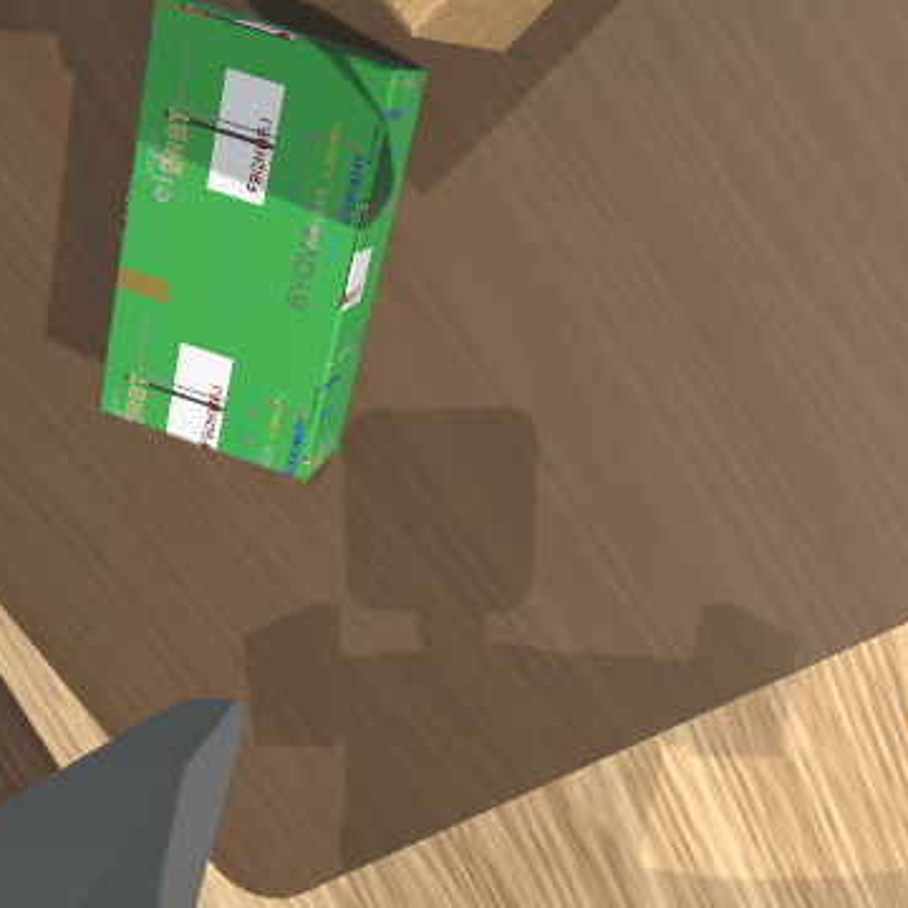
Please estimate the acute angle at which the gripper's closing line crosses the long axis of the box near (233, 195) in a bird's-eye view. 73 deg
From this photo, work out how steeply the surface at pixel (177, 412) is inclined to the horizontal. 0 deg
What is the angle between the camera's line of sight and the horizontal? 66 deg
